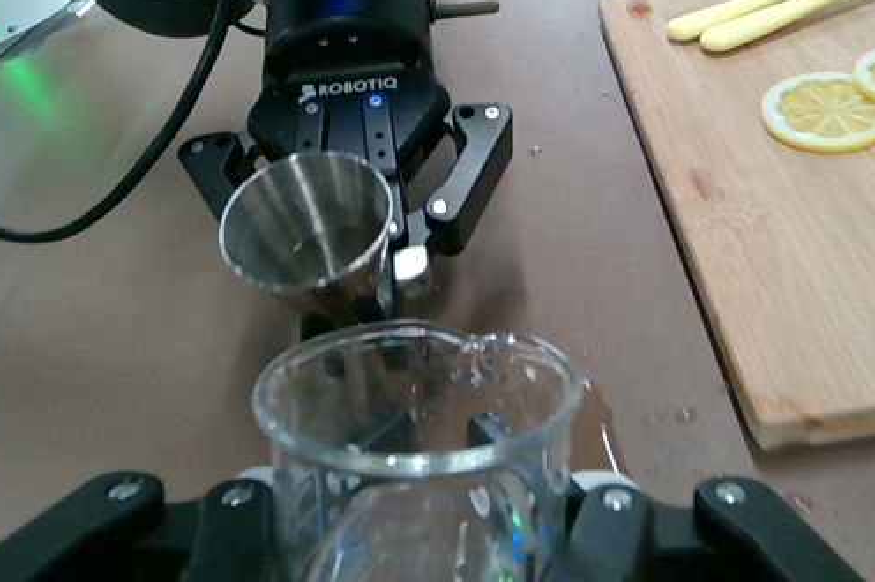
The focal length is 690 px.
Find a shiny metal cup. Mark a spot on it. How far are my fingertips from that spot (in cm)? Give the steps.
Where the fingertips would meet: pixel (444, 438), depth: about 16.4 cm
Shiny metal cup: pixel (306, 223), depth: about 23.3 cm
Ahead = object depth - fingertip depth = 23.3 - 16.4 = 6.9 cm
Right of the fingertips: about -5.2 cm
Down from the fingertips: about -4.8 cm
Distance = sqrt(ahead^2 + right^2 + down^2) = sqrt(6.9^2 + (-5.2)^2 + (-4.8)^2) = 9.9 cm
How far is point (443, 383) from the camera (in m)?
0.163
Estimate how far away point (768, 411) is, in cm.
21.3
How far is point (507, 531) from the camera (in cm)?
10.5
